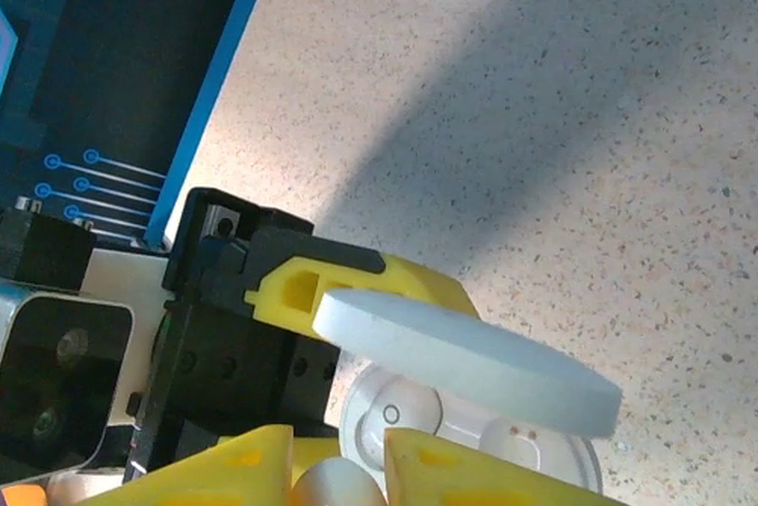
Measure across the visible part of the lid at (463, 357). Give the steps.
Actual size ~ 5.5 cm
Endpoints: (321, 305), (616, 413)
Size in the image = sqrt((616 - 321)**2 + (413 - 305)**2) = 314 px
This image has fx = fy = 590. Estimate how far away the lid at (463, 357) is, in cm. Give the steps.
Depth = focal length * actual size / size in the image = 590 * 5.5 / 314 = 10.3 cm
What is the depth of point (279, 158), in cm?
55.4
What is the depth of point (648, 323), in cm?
28.1
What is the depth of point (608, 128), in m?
0.316
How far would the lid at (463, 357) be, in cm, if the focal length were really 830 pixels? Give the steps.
Depth = focal length * actual size / size in the image = 830 * 5.5 / 314 = 14.5 cm
